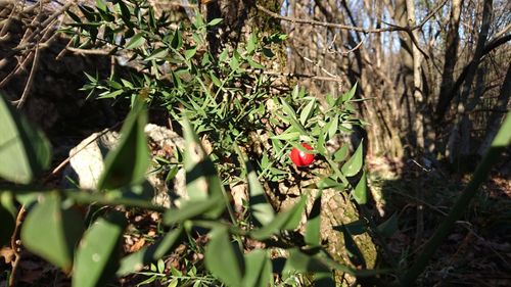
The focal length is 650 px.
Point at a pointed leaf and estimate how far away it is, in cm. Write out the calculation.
Pixel: (200, 171)
Opposite edges: (184, 118), (215, 214)
Apparent size = √((215 − 184)² + (214 − 118)²) = 101 px
True size ≈ 2.9 cm
Depth = focal length × true size ÷ apparent size = 650 × 2.9 ÷ 101 = 18.7 cm
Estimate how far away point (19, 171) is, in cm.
17.3
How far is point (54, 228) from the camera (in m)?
0.161
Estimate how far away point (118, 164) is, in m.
0.168
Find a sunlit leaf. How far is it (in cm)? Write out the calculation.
Pixel: (128, 152)
Opposite edges: (115, 188), (144, 103)
Apparent size = √((144 − 115)² + (188 − 103)²) = 90 px
True size ≈ 2.3 cm
Depth = focal length × true size ÷ apparent size = 650 × 2.3 ÷ 90 = 16.6 cm
